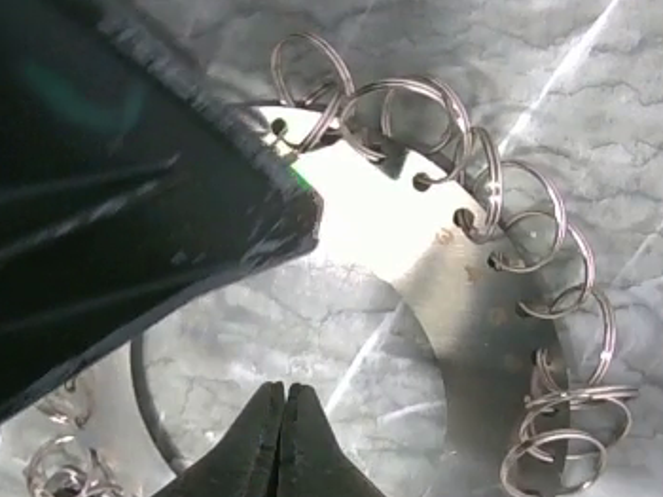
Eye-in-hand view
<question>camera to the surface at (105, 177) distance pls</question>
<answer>9.8 cm</answer>
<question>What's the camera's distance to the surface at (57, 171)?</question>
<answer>9.3 cm</answer>
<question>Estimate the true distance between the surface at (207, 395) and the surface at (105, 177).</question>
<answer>11.0 cm</answer>
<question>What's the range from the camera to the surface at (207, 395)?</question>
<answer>19.7 cm</answer>
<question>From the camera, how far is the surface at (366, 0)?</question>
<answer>15.7 cm</answer>
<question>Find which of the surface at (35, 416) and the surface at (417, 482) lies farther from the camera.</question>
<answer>the surface at (35, 416)</answer>
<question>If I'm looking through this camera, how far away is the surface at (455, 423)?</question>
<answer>17.2 cm</answer>
